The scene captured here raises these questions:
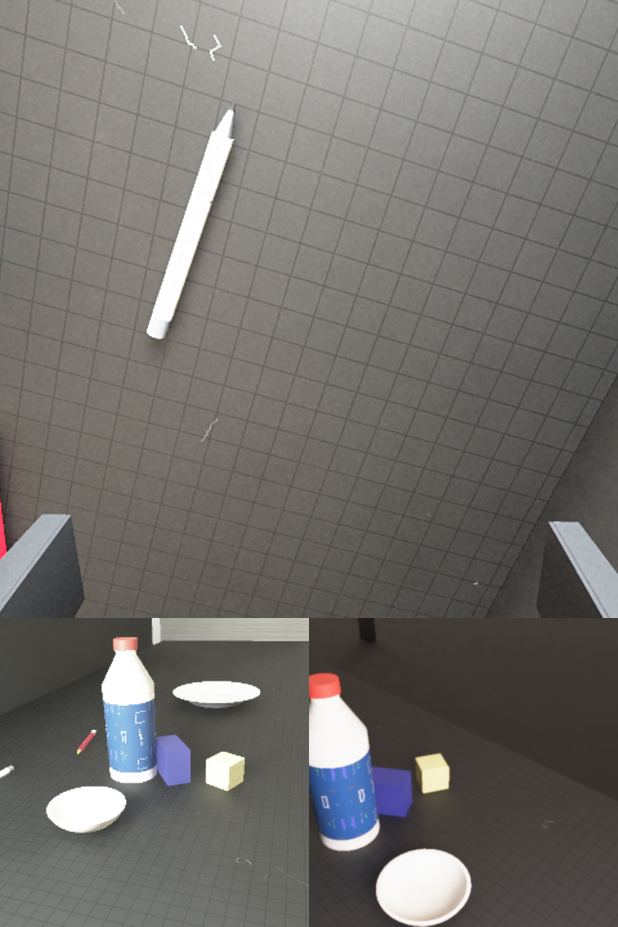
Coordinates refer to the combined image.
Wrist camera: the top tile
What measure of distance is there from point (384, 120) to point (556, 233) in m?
0.089

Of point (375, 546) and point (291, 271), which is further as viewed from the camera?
point (375, 546)

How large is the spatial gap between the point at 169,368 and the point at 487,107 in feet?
0.595

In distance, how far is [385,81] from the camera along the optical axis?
0.204 metres

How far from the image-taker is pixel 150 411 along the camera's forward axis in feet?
0.843

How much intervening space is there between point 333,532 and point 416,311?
13.1cm

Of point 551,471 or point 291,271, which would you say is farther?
point 551,471

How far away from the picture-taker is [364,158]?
0.214 metres

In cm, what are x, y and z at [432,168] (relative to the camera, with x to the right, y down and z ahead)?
(5.1, -5.9, 21.4)

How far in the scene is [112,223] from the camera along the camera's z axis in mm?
227

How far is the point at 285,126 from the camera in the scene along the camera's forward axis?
0.211 meters

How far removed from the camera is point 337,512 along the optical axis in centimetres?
27.3

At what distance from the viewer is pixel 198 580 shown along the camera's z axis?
0.291 m

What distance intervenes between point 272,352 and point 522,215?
0.416 feet

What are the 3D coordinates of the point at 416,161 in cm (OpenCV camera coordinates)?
(4.5, -6.1, 21.4)

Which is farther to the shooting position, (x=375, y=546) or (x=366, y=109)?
(x=375, y=546)

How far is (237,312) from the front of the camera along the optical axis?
23.8cm
